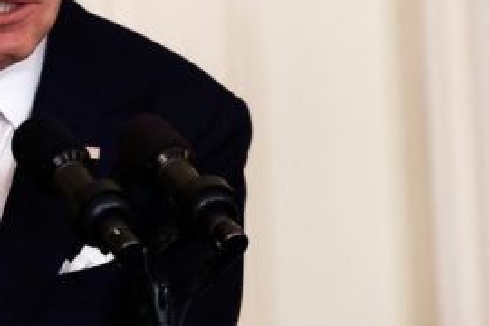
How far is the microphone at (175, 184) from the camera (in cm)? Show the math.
Opposite edges: (122, 128), (245, 251)
True span across the view ≈ 11.7 cm
Span in the image = sqrt((245 - 122)^2 + (251 - 128)^2) = 174 px
Focal length ≈ 6220 px
Depth = focal length * true span / span in the image = 6220 * 11.7 / 174 = 418.2 cm
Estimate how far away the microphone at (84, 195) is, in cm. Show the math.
Opposite edges: (23, 122), (133, 253)
True span across the view ≈ 11.5 cm
Span in the image = sqrt((133 - 23)^2 + (253 - 122)^2) = 171 px
Depth = focal length * true span / span in the image = 6220 * 11.5 / 171 = 418.3 cm
